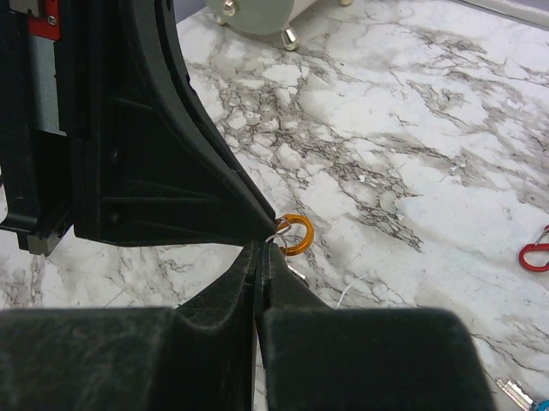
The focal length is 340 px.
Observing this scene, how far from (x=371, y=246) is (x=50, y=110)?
0.836ft

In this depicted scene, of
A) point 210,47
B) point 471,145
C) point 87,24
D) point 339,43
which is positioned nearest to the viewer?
point 87,24

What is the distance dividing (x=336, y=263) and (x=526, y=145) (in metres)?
0.22

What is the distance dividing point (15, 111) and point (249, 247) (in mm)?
87

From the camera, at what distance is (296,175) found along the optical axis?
35.4cm

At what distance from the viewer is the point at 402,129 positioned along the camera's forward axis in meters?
0.36

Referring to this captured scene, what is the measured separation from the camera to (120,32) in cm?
10.6

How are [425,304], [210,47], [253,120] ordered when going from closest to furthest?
[425,304], [253,120], [210,47]

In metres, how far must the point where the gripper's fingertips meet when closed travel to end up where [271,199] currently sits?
0.20

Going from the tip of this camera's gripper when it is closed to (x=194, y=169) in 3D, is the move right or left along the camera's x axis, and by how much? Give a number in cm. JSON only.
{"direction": "left", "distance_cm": 2.7}

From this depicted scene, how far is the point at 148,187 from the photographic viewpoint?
0.14 metres

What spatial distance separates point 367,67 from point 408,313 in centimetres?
44.5

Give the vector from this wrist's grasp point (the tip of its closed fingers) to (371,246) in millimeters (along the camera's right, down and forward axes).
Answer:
(90, 16, 146)

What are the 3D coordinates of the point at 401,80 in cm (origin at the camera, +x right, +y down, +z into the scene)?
(15.0, -15.2, 40.0)

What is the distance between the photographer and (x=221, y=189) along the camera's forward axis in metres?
0.15

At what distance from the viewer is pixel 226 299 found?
0.275ft

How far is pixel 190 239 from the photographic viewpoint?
0.509ft

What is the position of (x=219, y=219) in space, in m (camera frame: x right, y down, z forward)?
(-0.026, 0.006, 0.156)

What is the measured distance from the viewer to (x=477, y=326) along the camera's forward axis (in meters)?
0.25

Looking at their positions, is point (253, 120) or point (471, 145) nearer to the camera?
point (471, 145)

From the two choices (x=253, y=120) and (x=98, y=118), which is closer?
(x=98, y=118)

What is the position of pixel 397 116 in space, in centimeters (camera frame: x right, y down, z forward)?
(13.4, -10.0, 37.0)

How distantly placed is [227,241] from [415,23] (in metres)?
0.45

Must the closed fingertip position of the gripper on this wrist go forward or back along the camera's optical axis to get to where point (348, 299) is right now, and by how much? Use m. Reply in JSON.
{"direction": "forward", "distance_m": 0.126}

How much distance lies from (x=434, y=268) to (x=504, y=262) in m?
0.05

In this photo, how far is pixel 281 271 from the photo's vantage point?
0.11 metres

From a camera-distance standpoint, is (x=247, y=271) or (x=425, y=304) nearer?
(x=247, y=271)
